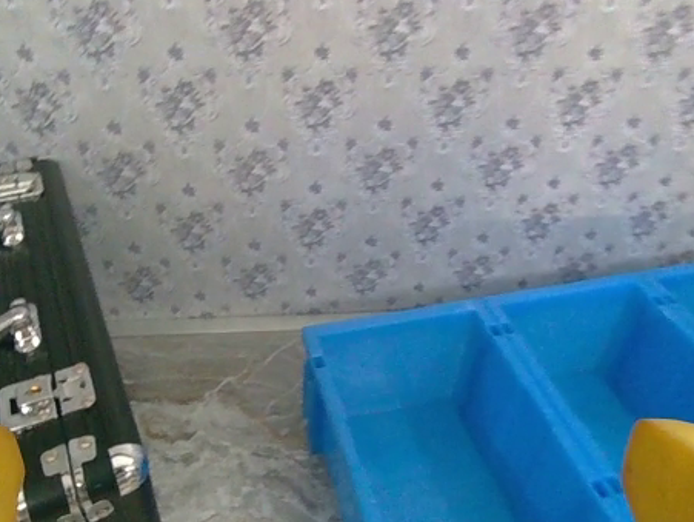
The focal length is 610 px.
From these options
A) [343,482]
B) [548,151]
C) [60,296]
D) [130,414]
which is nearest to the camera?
[130,414]

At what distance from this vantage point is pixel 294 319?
64.8 cm

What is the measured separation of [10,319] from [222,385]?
282 mm

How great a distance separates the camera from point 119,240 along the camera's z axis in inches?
22.36

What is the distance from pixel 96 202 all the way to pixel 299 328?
0.24m

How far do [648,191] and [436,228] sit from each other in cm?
21.6

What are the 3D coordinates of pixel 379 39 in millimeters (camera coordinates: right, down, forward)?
(26, -179, 480)

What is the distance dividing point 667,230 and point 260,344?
1.445 ft

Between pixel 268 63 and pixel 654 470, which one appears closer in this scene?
pixel 654 470

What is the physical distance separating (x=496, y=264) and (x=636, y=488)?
1.864 ft

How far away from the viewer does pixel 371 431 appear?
20.69 inches

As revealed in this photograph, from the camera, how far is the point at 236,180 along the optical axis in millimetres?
544

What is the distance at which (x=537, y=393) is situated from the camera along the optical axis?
17.11 inches

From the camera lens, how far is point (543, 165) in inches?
22.78

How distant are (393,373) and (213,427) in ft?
0.53

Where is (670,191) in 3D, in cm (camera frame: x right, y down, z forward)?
(32.4, -7.0, 62.0)

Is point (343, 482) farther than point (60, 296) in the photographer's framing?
Yes

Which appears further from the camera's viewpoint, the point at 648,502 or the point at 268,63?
the point at 268,63

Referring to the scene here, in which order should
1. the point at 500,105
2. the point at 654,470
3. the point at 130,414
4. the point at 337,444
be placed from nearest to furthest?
the point at 654,470, the point at 130,414, the point at 337,444, the point at 500,105

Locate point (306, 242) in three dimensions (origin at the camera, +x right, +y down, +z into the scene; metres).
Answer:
(-0.040, -0.019, 0.599)

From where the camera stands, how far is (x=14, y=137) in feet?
1.60

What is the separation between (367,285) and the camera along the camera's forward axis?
0.65 m

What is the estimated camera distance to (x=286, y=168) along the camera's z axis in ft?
1.78
